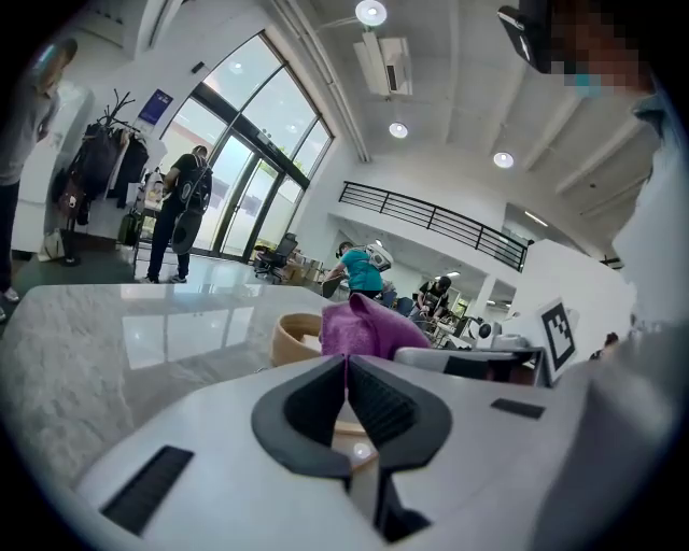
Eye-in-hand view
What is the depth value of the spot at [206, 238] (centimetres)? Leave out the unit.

261.6

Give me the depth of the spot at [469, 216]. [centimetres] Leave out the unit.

396.8

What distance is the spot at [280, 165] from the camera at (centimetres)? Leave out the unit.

329.3

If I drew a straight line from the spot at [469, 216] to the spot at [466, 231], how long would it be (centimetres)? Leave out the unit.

52.7

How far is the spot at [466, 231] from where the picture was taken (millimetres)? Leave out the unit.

3956

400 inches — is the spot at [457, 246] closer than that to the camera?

yes

